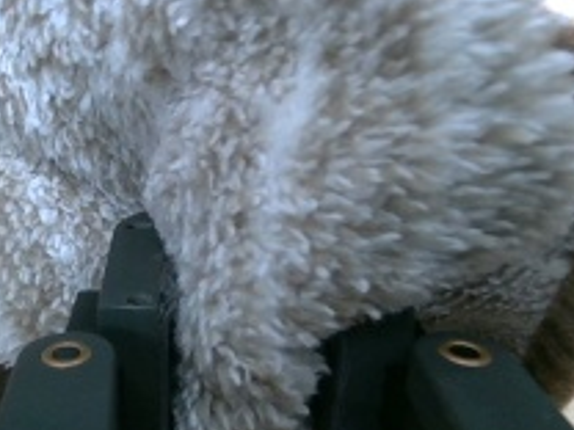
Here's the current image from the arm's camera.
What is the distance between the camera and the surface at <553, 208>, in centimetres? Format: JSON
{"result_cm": 7}
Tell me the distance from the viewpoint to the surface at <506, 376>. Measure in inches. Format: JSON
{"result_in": 3}
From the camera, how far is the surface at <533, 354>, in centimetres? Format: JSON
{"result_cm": 9}
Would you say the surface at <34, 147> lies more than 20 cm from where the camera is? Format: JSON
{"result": false}
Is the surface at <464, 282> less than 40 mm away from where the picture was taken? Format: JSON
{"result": false}
